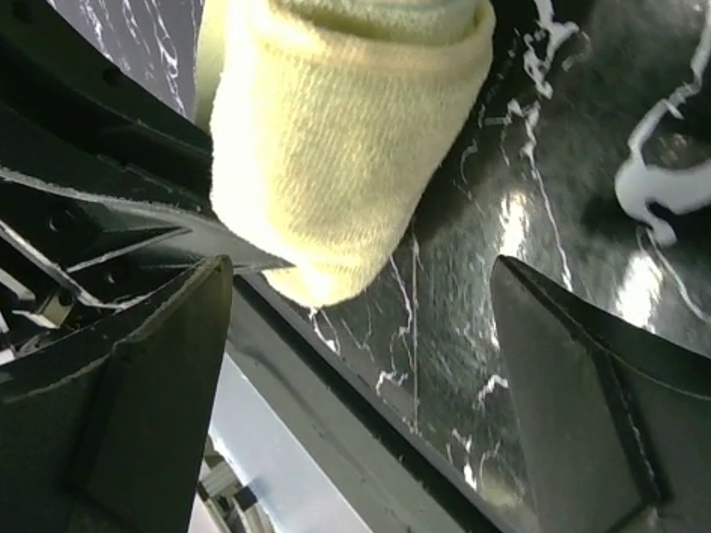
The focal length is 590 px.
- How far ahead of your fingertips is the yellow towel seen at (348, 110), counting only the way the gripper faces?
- Ignoring sideways offset, the yellow towel seen at (348, 110) is ahead of the fingertips along the gripper's axis by 8 mm.
